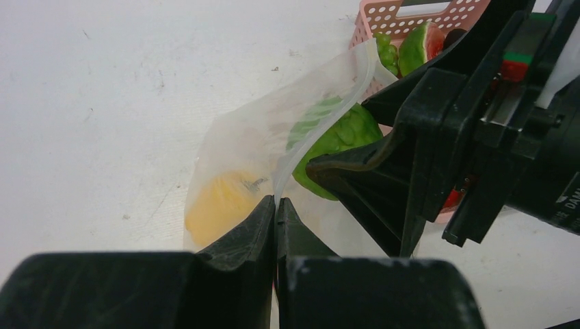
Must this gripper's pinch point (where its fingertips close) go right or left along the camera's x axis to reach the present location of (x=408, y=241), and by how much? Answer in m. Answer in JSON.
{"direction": "right", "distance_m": 0.058}

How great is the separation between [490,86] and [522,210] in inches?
2.58

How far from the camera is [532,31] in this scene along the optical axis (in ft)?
0.28

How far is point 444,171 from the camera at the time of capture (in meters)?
0.09

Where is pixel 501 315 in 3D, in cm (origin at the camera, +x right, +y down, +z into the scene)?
(27.8, 19.1, 38.0)

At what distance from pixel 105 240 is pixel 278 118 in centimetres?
26.3

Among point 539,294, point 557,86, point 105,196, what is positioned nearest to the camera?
point 557,86

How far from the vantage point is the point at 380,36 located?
422 millimetres

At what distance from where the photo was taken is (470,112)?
75 millimetres

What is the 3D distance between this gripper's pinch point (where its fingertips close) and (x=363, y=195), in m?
0.04

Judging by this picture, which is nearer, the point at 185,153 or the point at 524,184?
the point at 524,184

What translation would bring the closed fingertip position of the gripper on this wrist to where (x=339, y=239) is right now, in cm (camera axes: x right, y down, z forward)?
(7.1, 7.5, 23.3)

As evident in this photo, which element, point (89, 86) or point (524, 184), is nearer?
point (524, 184)

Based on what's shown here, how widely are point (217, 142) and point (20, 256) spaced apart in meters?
0.26

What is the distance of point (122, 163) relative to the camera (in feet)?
1.24

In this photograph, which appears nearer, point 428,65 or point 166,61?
point 428,65

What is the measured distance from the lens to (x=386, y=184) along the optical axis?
5.38 inches

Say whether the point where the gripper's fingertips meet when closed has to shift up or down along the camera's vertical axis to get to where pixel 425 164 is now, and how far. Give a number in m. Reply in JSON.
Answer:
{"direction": "up", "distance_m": 0.018}

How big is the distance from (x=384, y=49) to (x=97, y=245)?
0.45 metres

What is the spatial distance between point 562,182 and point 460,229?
0.138 feet

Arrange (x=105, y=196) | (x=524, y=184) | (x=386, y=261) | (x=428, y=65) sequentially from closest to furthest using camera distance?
(x=386, y=261), (x=524, y=184), (x=428, y=65), (x=105, y=196)

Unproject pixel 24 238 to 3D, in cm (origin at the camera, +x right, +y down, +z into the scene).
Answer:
(-31.1, 8.3, 34.5)

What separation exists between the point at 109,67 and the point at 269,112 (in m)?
0.23

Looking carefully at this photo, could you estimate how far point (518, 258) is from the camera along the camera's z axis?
40.1 cm

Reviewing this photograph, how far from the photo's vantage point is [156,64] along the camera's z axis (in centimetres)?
41.5

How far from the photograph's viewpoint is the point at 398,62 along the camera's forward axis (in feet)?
1.34

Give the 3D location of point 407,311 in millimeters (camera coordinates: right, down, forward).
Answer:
(12, 14, 29)
